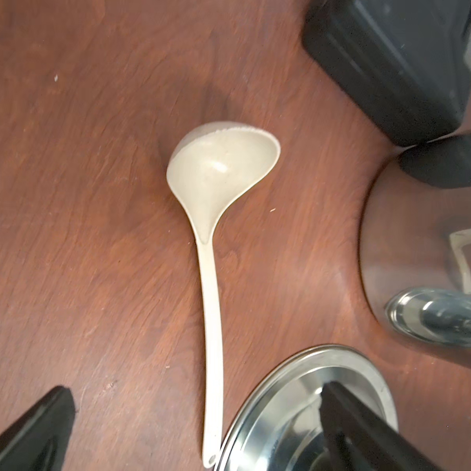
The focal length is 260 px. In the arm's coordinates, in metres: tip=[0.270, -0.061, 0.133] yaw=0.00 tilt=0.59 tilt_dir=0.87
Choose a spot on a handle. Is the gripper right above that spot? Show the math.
Handle: at (213, 336)
Going straight down, the gripper lands at: (136, 306)
Offset right in the picture ≈ 0.062 m
Offset up in the picture ≈ -0.028 m
Picture right, in the arm's axes = (cos(yaw), sin(yaw)) = (cos(0.00), sin(0.00)) = (1.000, 0.000)
Picture up, in the arm's axes = (-sin(yaw), cos(yaw)) = (0.000, 1.000)
Move = offset right * picture right + offset up * picture up = 0.062 * (1.000, 0.000) + (-0.028) * (0.000, 1.000) = (0.062, -0.028) m
Target = tip + move = (0.270, -0.061) + (0.062, -0.028) = (0.332, -0.089) m
Length of the move = sqrt(0.062^2 + (-0.028)^2) = 0.068 m
Lined up (within 0.02 m)? 0.068 >= 0.02, so no
